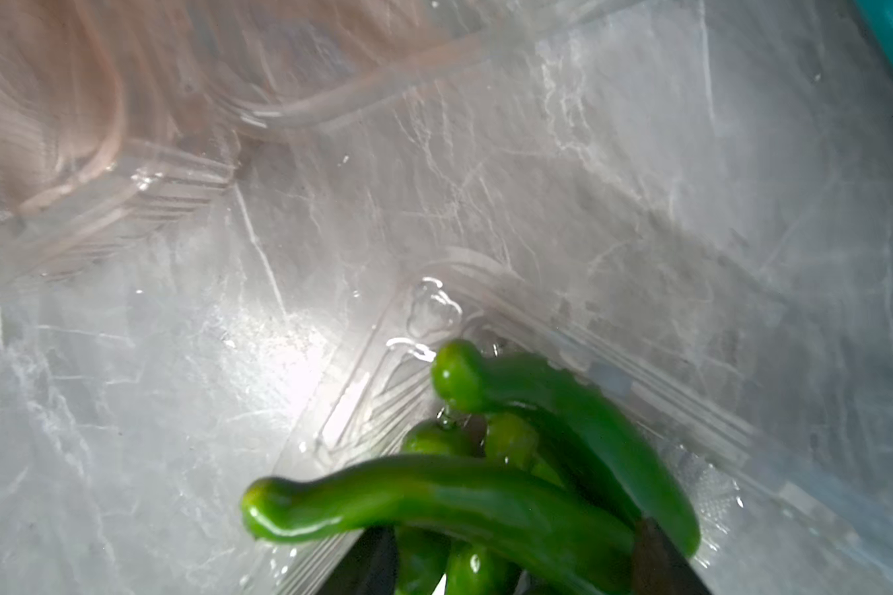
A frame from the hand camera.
By how much, and which way, is the small green pepper located at (610,459) off to the side of the gripper? A rough figure will do.
Answer: Right: 24 millimeters
